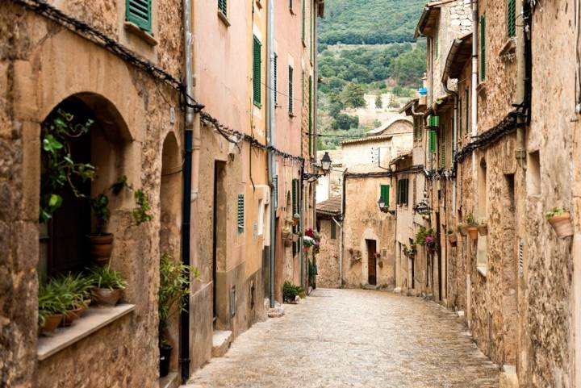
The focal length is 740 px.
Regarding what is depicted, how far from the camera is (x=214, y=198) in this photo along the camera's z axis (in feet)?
41.0

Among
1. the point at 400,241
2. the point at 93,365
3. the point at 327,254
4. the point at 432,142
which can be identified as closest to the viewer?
the point at 93,365

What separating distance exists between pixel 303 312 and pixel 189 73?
34.6ft

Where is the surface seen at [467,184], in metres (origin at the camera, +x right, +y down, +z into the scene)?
(3.95, -0.22, 16.55)

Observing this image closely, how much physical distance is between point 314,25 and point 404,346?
703 inches

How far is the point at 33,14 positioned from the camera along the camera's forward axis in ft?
16.0

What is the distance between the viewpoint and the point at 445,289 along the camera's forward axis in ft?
75.6

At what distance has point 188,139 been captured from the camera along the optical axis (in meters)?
9.53

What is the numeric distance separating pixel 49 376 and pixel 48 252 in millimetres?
1433

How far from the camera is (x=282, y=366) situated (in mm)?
10945

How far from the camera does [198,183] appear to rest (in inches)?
404

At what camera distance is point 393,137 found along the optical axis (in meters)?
38.8

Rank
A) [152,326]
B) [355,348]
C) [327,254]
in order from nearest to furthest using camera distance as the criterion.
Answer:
1. [152,326]
2. [355,348]
3. [327,254]

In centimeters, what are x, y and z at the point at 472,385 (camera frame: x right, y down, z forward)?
(246, 259, 1002)

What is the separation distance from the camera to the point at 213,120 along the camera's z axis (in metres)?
10.9

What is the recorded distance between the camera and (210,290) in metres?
11.2

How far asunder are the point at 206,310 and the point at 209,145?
242 cm

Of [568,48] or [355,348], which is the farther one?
[355,348]

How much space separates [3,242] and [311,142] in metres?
23.6

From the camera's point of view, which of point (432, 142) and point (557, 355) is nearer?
point (557, 355)

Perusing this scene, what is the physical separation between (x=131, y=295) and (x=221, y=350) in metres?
4.71

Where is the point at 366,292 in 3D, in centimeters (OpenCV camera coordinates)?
(342, 441, 3328)
